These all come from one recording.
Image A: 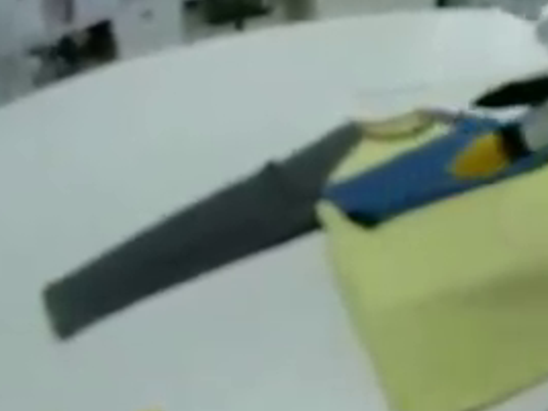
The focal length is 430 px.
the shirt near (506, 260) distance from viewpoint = 365 millimeters
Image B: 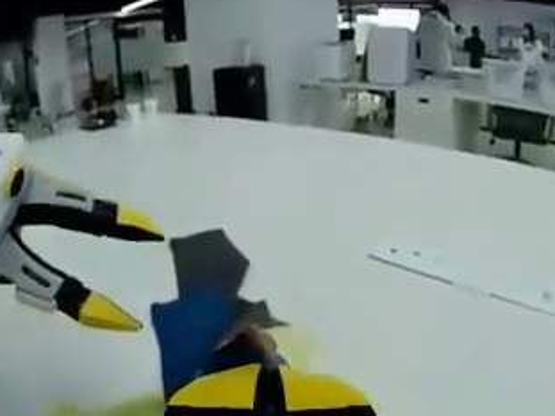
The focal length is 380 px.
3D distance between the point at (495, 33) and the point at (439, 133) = 5381 millimeters
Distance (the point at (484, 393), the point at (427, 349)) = 81 millimeters
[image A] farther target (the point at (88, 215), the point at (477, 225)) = the point at (88, 215)
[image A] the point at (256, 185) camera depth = 533 millimeters
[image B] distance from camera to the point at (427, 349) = 345 millimeters
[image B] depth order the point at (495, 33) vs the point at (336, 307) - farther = the point at (495, 33)
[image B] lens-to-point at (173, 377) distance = 325 millimeters
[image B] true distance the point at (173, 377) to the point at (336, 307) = 196 millimeters
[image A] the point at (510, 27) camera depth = 1072 millimeters
